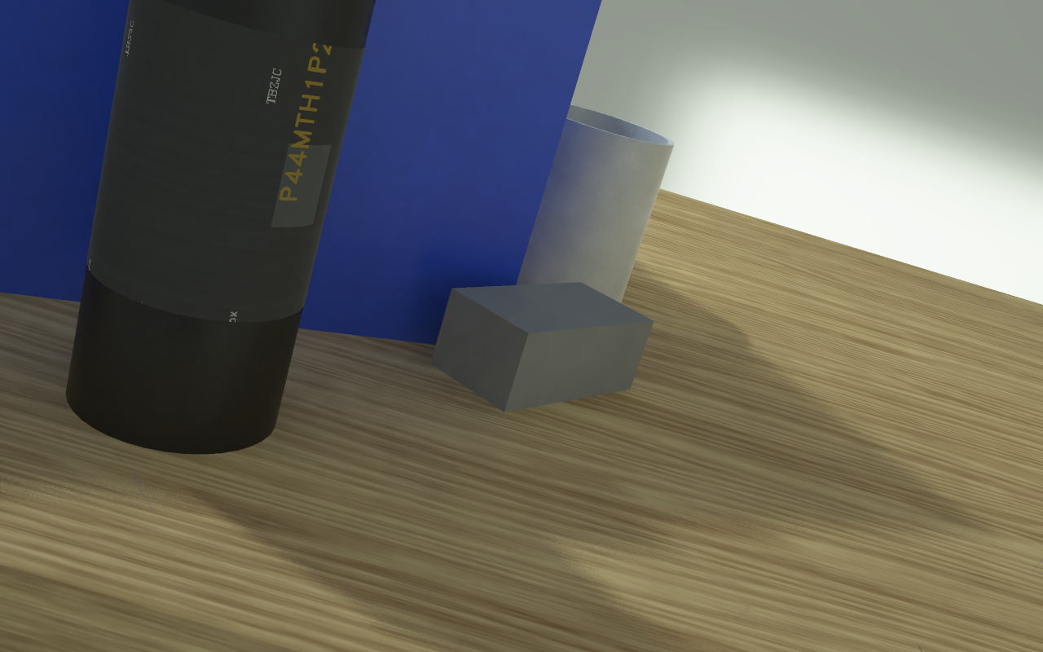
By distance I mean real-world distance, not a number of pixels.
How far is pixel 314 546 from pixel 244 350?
5.7 centimetres

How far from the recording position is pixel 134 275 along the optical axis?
272 mm

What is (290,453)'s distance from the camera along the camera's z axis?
306 millimetres

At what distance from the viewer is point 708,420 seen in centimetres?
42.9

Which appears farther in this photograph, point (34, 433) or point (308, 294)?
point (308, 294)

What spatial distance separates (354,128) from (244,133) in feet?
0.379

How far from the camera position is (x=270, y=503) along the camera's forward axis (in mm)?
278

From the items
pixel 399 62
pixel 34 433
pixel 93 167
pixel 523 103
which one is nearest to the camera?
pixel 34 433

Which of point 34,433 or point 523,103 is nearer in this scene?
point 34,433

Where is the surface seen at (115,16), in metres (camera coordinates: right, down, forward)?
(-0.126, -0.096, 0.330)

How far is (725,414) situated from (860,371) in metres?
0.156

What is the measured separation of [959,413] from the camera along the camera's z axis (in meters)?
0.543

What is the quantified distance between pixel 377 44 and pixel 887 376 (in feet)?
1.128

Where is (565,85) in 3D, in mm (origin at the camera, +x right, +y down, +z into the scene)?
(16, -90, 396)

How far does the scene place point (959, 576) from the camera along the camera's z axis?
0.358 meters

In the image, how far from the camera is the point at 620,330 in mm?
411

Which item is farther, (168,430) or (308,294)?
(308,294)

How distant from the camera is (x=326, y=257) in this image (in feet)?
1.274

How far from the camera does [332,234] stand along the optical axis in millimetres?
386

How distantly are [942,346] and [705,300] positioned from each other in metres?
0.176

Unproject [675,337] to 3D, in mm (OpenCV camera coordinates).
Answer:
(76, 6, 524)

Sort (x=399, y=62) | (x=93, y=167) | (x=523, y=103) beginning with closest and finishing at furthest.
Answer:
(x=93, y=167)
(x=399, y=62)
(x=523, y=103)
